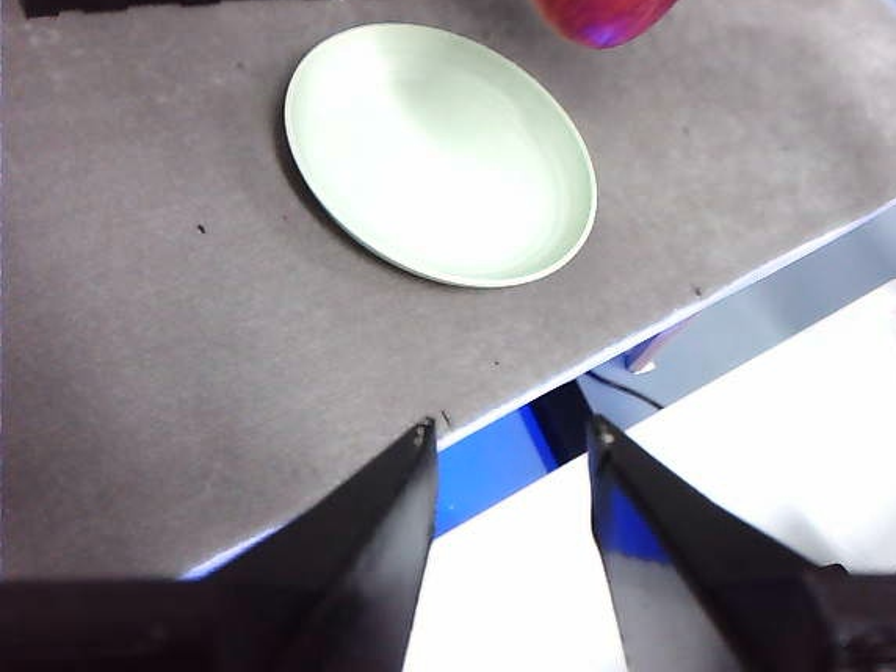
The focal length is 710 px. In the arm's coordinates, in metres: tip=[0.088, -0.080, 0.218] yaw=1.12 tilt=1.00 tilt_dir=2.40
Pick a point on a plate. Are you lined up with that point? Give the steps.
Plate: pixel (429, 146)
Going straight down, the gripper lands at: (303, 626)
Error right in the image ≈ 0.033 m
Error up in the image ≈ 0.283 m
Image right, in the arm's axes = (cos(yaw), sin(yaw)) = (cos(1.12), sin(1.12)) = (0.436, 0.900)
Image up, in the arm's axes = (-sin(yaw), cos(yaw)) = (-0.900, 0.436)
Move = error right * image right + error up * image up = 0.033 * (0.436, 0.900) + 0.283 * (-0.900, 0.436) = (-0.240, 0.153) m
New position = tip + move = (0.088, -0.080) + (-0.240, 0.153) = (-0.152, 0.073) m
Distance to move = sqrt((-0.240)^2 + 0.153^2) = 0.285 m
Lined up (within 0.02 m)? 0.285 >= 0.02, so no
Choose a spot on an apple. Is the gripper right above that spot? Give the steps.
Apple: pixel (597, 10)
Going straight down, the gripper lands at: (303, 626)
Error right in the image ≈ 0.068 m
Error up in the image ≈ 0.242 m
Image right, in the arm's axes = (cos(yaw), sin(yaw)) = (cos(1.12), sin(1.12)) = (0.436, 0.900)
Image up, in the arm's axes = (-sin(yaw), cos(yaw)) = (-0.900, 0.436)
Move = error right * image right + error up * image up = 0.068 * (0.436, 0.900) + 0.242 * (-0.900, 0.436) = (-0.188, 0.167) m
New position = tip + move = (0.088, -0.080) + (-0.188, 0.167) = (-0.100, 0.087) m
Distance to move = sqrt((-0.188)^2 + 0.167^2) = 0.251 m
Lined up (within 0.02 m)? 0.251 >= 0.02, so no
